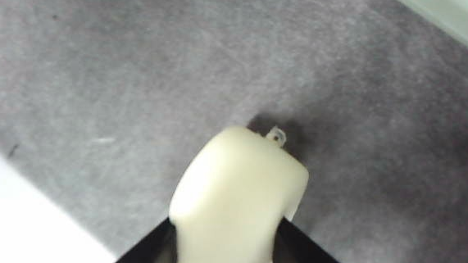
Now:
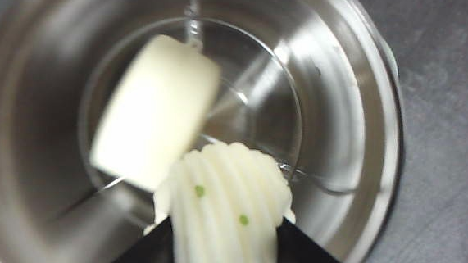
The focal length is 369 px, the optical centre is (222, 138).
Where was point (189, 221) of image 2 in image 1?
moved
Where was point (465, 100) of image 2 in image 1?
out of view
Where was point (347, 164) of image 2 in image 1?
out of view
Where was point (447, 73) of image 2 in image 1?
out of view
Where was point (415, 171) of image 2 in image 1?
out of view
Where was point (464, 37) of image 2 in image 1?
out of view
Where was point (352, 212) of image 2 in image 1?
out of view
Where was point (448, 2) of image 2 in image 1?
out of view
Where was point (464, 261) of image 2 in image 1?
out of view
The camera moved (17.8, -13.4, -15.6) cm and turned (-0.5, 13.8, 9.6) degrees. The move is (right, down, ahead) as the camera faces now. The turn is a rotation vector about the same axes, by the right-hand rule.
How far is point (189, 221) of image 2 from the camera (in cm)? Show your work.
In image 1: it moved, so can't triangulate
Estimated depth ~ 11.0 cm
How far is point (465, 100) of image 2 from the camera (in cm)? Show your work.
In image 1: out of view, so can't triangulate
Estimated depth ~ 25.6 cm
